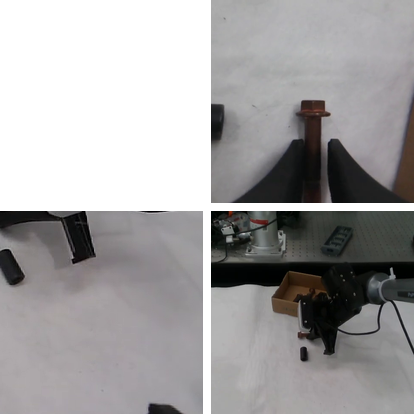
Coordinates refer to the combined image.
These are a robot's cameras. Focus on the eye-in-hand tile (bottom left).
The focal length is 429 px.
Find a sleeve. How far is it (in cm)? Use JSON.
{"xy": [10, 267], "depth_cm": 43.4}
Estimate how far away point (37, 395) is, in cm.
39.3
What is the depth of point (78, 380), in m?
0.417
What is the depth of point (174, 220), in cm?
60.1
